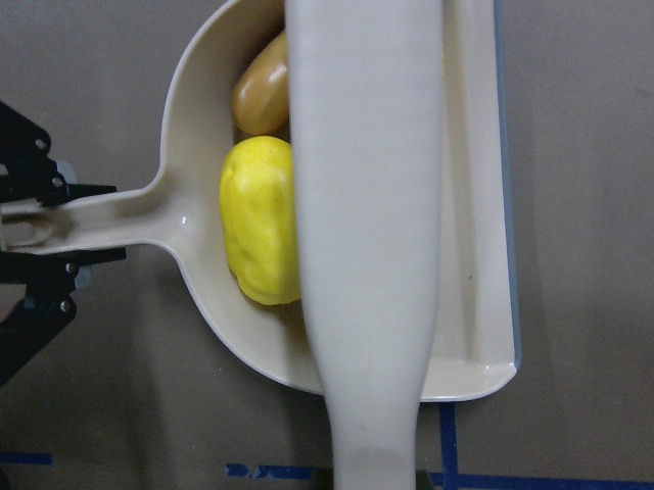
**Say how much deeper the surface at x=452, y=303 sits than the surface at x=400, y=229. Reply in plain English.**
It's 5.8 in farther away.

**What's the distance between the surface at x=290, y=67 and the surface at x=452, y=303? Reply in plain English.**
Roughly 7.4 in in a straight line.

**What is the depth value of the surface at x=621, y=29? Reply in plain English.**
Roughly 9.4 in.

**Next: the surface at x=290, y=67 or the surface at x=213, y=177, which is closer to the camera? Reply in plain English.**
Pretty sure it's the surface at x=290, y=67.

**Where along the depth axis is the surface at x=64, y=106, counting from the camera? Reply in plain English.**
Approximately 12.2 in.

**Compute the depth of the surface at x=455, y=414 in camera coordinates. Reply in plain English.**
Approximately 11.6 in.

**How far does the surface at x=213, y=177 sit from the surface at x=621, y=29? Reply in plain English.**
I get 9.1 in.

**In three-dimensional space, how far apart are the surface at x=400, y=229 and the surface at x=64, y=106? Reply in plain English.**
Best guess: 10.8 in.

